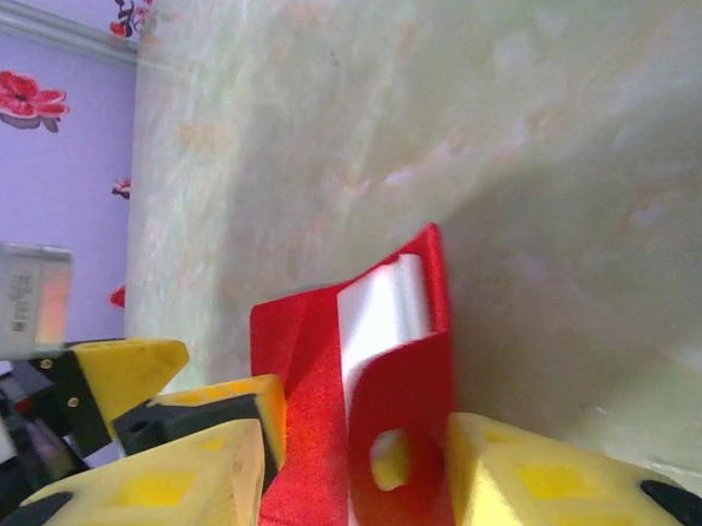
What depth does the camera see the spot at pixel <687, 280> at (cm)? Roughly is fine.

It's 10 centimetres away.

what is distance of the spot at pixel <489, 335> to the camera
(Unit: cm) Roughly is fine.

Approximately 14 centimetres.

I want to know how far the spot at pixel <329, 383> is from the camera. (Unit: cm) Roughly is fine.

Approximately 19 centimetres.

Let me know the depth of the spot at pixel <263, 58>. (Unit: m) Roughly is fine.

It's about 0.29 metres away.

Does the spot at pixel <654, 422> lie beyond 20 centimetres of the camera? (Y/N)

N

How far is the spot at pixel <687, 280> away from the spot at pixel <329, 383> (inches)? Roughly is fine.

Approximately 5 inches.

